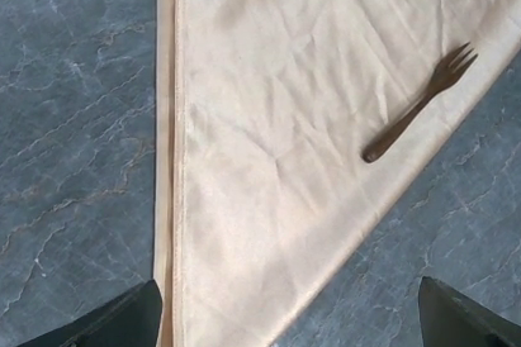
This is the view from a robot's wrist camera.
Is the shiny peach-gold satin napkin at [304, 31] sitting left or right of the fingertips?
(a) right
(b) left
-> a
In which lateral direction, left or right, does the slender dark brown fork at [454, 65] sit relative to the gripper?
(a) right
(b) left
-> a
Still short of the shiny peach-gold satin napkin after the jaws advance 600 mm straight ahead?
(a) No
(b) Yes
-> a
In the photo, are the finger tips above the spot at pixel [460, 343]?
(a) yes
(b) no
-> a
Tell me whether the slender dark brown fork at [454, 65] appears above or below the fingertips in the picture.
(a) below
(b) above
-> b
